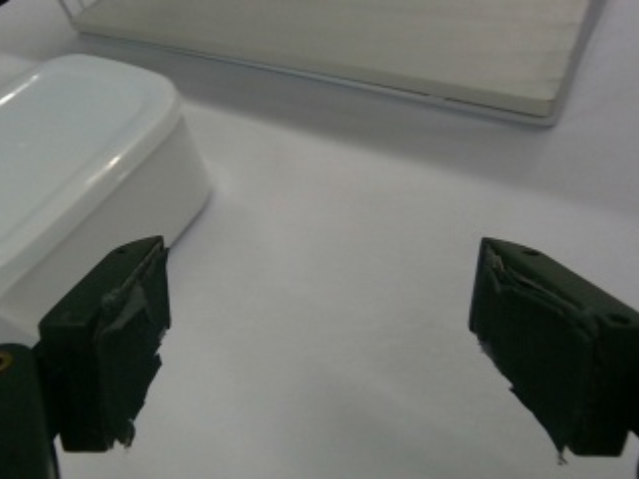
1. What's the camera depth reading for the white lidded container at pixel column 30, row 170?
About 6.6 in.
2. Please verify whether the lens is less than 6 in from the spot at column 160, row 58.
no
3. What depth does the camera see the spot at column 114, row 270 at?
3.1 in or so.
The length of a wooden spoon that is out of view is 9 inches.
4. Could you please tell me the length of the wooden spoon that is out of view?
9 inches
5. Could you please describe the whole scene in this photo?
A white container with rounded corners sits at the left on a plain, pale surface, and a flat, light-coloured board or shelf with a thin rim lies at the top. Two dark, worn gripper fingers reach in from the left and right sides.
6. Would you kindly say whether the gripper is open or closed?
The gripper is open.
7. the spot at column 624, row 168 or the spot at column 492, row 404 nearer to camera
Closer: the spot at column 492, row 404
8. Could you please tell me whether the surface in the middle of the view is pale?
Yes, it is pale.
